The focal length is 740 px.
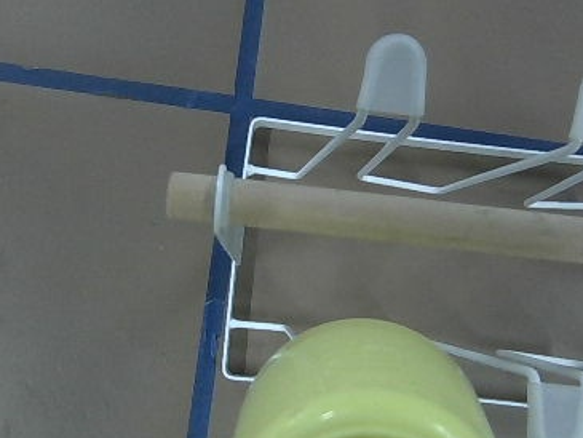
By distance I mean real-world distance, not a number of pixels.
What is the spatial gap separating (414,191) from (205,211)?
19.4 centimetres

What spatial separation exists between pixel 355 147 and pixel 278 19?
0.257ft

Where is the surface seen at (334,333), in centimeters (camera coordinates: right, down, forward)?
(1.0, 2.7, 17.6)

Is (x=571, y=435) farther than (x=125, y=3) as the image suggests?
No

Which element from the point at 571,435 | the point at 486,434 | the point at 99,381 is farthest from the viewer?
the point at 99,381

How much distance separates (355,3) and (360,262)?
136 millimetres

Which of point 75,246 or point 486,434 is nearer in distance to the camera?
point 486,434

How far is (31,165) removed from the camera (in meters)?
0.38

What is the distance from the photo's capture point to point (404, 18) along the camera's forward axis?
1.292 feet

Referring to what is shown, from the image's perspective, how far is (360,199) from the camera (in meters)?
0.21

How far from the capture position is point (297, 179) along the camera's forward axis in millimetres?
380

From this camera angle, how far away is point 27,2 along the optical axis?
1.284ft

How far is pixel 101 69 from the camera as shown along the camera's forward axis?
38.8cm

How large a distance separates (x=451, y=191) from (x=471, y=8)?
0.323 feet

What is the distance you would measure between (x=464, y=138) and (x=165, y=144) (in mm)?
154

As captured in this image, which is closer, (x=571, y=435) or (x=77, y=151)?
(x=571, y=435)

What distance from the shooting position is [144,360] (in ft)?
1.22

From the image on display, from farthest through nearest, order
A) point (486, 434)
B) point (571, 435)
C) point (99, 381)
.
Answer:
point (99, 381)
point (571, 435)
point (486, 434)

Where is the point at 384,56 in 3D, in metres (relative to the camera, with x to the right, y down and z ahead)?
(0.029, -0.050, 0.232)

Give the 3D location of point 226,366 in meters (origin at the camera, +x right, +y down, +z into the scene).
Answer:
(-0.032, 0.073, 0.363)

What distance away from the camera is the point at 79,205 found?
380mm

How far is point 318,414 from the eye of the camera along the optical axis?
13.5cm

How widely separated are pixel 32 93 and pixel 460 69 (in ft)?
0.73
